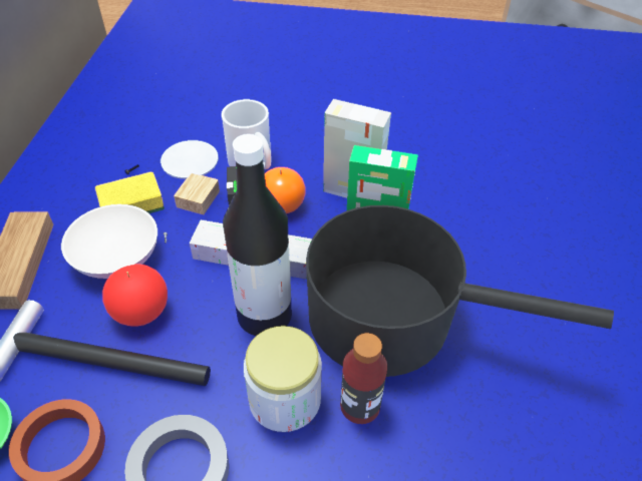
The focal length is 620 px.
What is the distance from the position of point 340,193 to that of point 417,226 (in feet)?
0.663

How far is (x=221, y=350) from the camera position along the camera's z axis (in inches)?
32.12

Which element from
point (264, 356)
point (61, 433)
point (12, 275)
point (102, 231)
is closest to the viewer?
point (264, 356)

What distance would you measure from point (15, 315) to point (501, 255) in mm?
702

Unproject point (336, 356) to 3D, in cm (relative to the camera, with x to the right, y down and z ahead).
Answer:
(2.0, 14.9, 79.4)

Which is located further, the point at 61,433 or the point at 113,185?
the point at 113,185

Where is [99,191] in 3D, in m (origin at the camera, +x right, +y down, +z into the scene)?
(-0.346, -0.076, 0.966)

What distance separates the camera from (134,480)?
0.677 m

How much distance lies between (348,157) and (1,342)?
0.543 metres

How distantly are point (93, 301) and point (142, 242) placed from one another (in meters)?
0.116

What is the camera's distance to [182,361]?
783mm

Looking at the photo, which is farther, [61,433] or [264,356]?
[61,433]

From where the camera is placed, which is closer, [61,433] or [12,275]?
[61,433]

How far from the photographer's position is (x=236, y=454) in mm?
722

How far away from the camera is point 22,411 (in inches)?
29.73

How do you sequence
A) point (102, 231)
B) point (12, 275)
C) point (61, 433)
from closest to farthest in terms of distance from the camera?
point (61, 433), point (12, 275), point (102, 231)

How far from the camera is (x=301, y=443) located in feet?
2.401

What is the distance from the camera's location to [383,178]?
83.0 centimetres

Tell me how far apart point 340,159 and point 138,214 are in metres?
0.318

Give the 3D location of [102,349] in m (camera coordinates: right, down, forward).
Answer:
(-0.278, 0.139, 0.786)

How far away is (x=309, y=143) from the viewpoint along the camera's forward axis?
110.3 centimetres

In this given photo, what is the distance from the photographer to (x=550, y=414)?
2.494ft

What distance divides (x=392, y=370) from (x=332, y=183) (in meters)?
0.344
